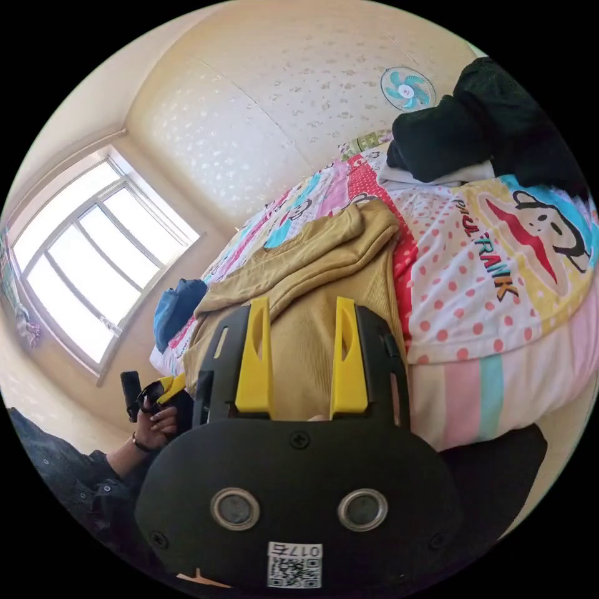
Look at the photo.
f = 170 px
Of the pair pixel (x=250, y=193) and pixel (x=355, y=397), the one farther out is pixel (x=250, y=193).
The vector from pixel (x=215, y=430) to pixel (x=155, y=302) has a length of 194 cm.
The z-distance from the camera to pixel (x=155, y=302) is 139 cm.
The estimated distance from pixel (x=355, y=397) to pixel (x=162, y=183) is 276 cm.
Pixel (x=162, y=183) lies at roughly 149 cm from the camera.
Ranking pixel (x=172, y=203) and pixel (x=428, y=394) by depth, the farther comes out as pixel (x=172, y=203).
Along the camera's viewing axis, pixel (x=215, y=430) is 4 cm out.
